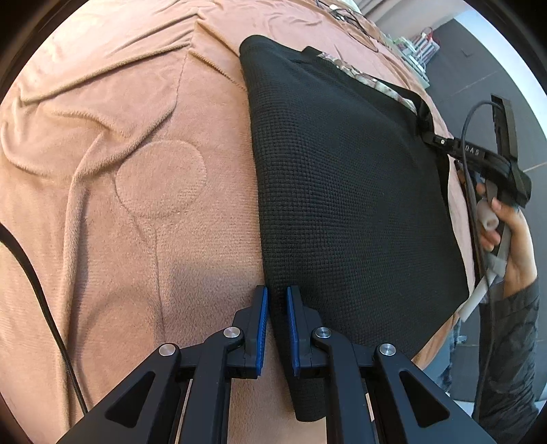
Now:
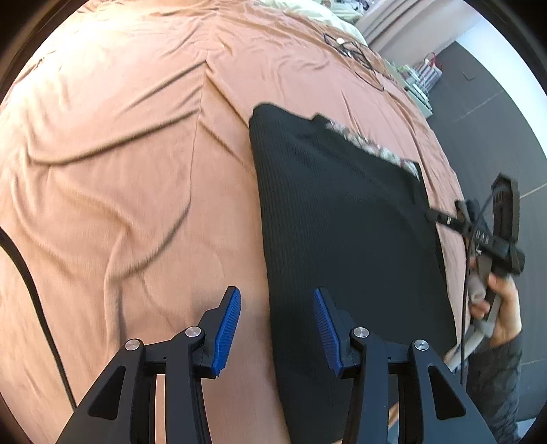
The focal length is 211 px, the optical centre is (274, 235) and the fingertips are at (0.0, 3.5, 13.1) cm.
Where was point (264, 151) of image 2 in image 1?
[255, 66]
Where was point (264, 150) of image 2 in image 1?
[254, 65]
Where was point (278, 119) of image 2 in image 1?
[268, 45]
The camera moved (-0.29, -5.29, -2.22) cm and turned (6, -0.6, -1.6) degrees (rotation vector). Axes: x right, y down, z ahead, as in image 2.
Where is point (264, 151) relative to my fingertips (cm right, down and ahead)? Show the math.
In image 1: (255, 66)
Lens distortion: too large to triangulate
Depth ~ 16.6 cm
Right of the camera ~ -0.8 cm
Down from the camera ~ -7.1 cm
Offset = (right, down, depth) - fingertips = (-0.8, -7.1, 16.6) - (0.0, 3.5, 13.1) = (-0.8, -10.6, 3.5) cm
If I closed now, would that point be between the fingertips? no
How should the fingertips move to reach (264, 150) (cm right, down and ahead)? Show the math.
In image 1: (254, 65)
Lens distortion: too large to triangulate
Depth ~ 16.6 cm
Right of the camera ~ -0.8 cm
Down from the camera ~ -7.1 cm
Offset = (right, down, depth) - fingertips = (-0.8, -7.1, 16.6) - (0.0, 3.5, 13.1) = (-0.8, -10.6, 3.5) cm
If I closed now, would that point be between the fingertips? no
